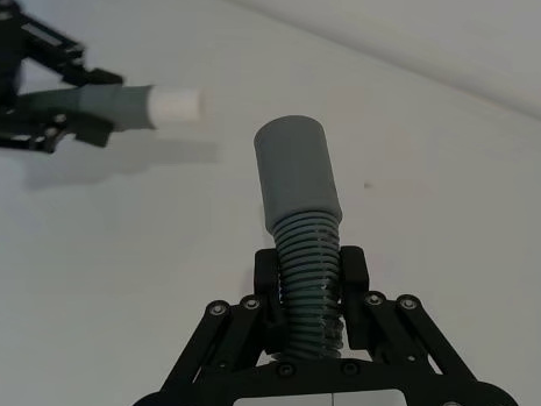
which is nearer, point (x=455, y=363) or point (x=108, y=56) point (x=455, y=363)
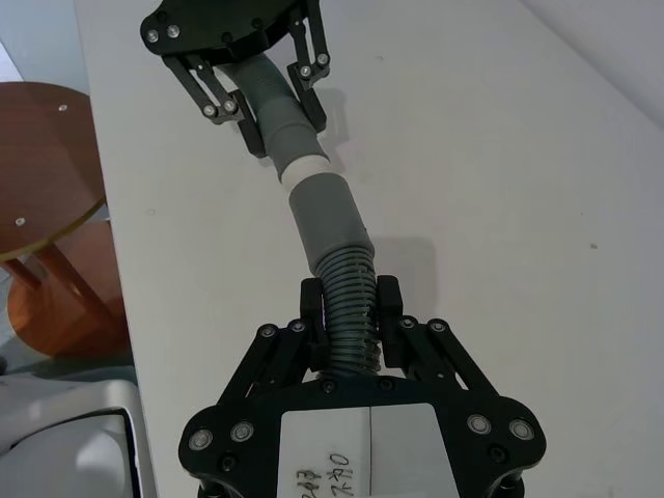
which is nearer, point (x=642, y=366) or point (x=340, y=193) point (x=340, y=193)
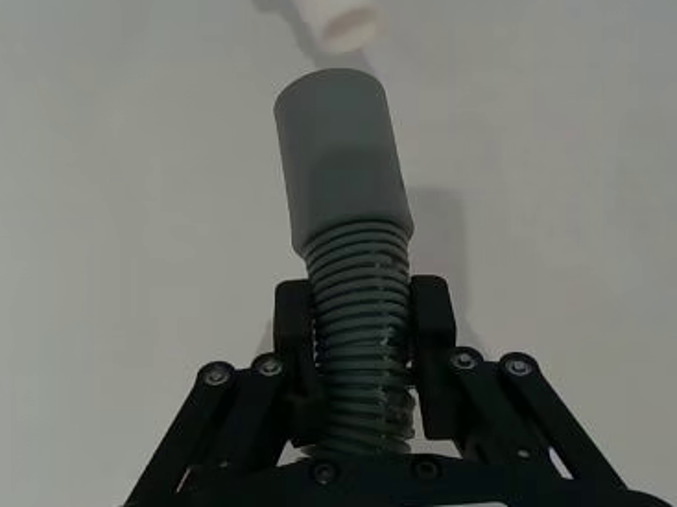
which is nearer, point (x=120, y=373) or point (x=384, y=185) point (x=384, y=185)
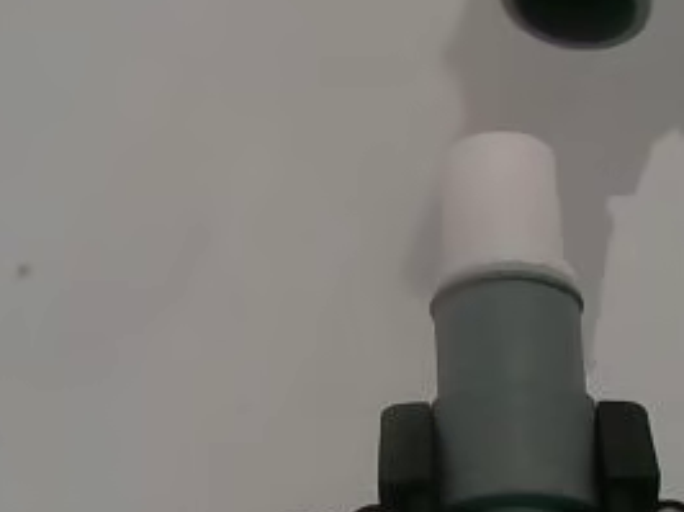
which is nearer, point (x=680, y=129) or point (x=479, y=201) point (x=479, y=201)
